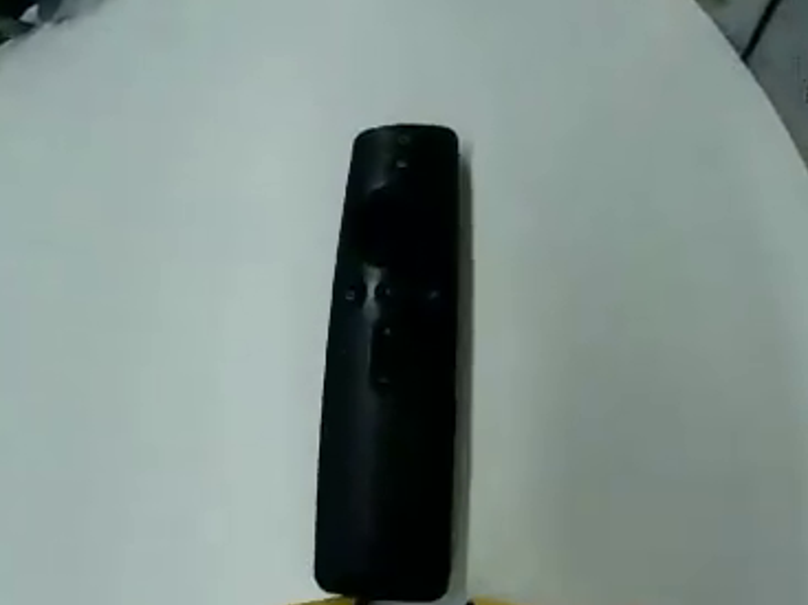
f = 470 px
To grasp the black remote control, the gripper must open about 0.037m.
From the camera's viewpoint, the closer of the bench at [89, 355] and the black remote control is the black remote control.
